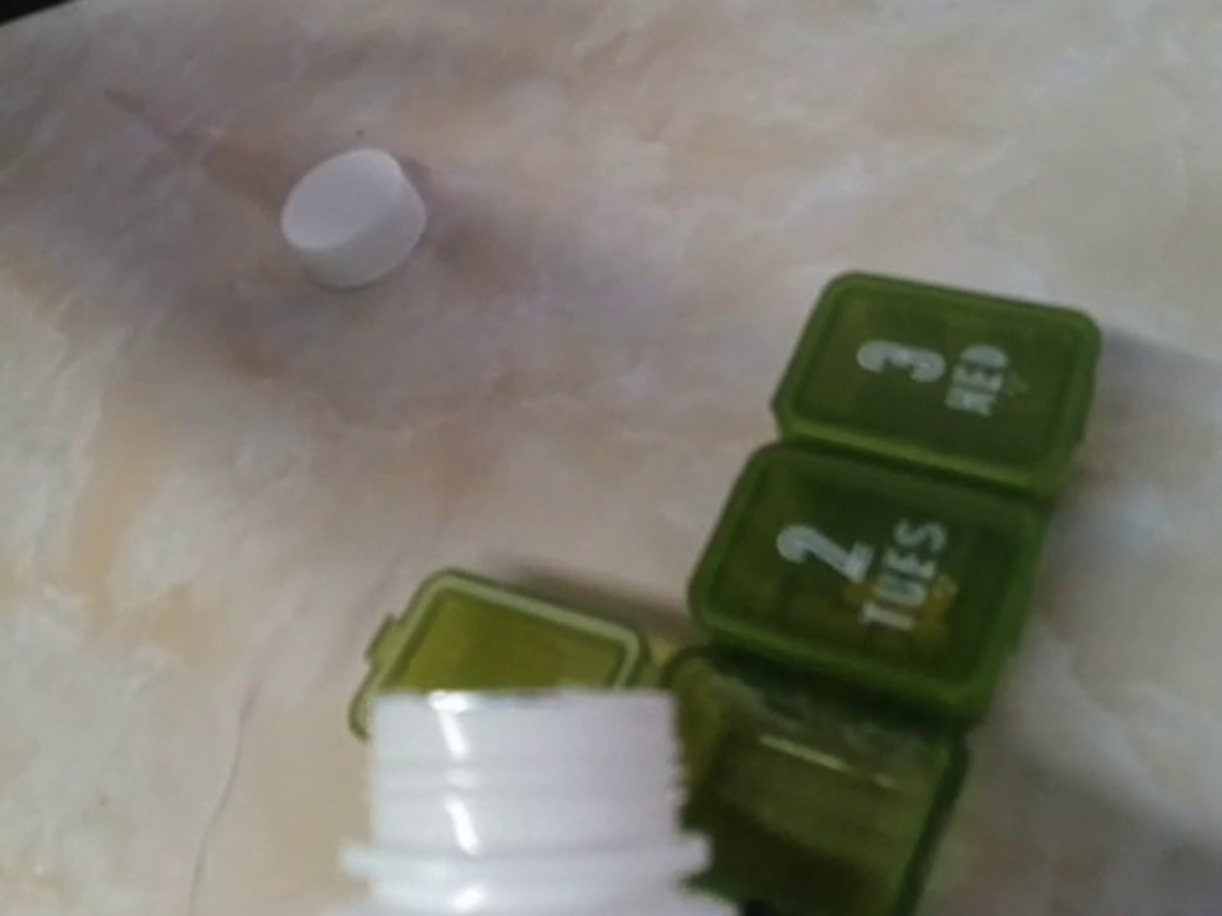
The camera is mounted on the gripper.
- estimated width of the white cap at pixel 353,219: 2.8 cm
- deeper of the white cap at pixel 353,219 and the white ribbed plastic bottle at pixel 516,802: The white cap
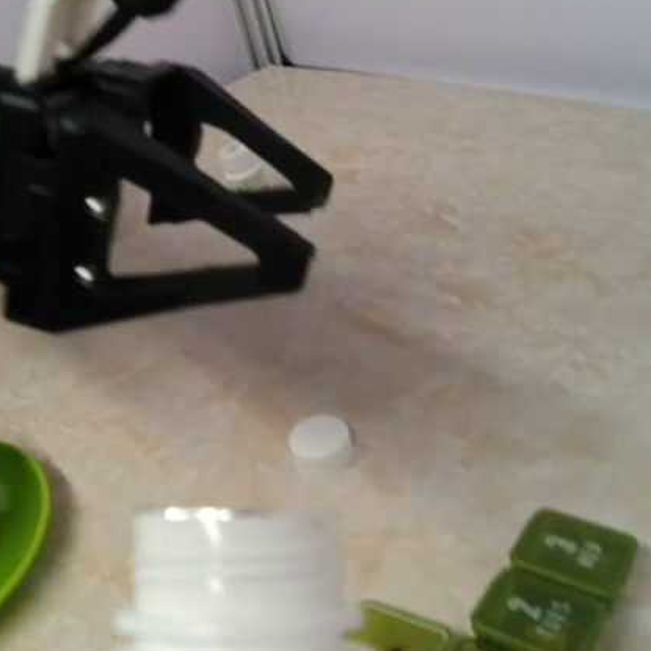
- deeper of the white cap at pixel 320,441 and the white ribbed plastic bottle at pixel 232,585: The white cap
